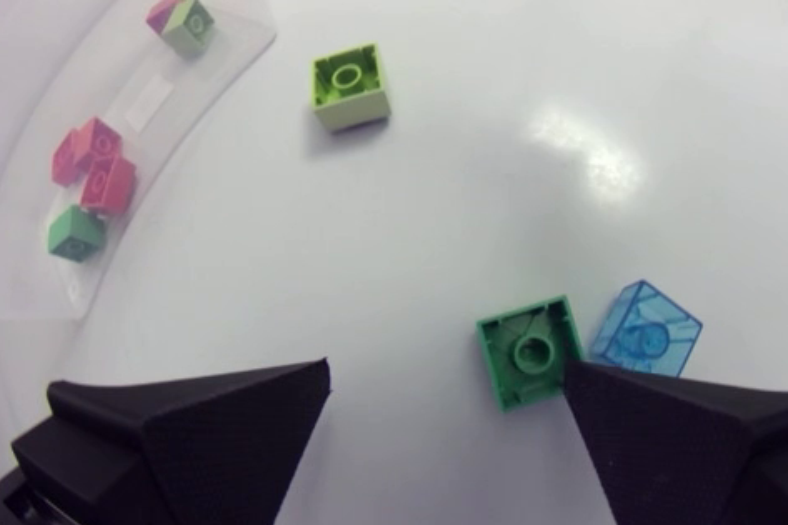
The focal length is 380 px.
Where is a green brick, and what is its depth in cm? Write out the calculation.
Position in the image: (530, 342)
Edges: (519, 308), (546, 398)
Apparent size = √((546 − 519)² + (398 − 308)²) = 94 px
Actual size ≈ 3.3 cm
Depth = focal length × actual size / apparent size = 380 × 3.3 / 94 = 13.3 cm
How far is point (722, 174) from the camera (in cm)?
14.8
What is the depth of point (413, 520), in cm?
12.9
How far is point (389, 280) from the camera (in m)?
0.149
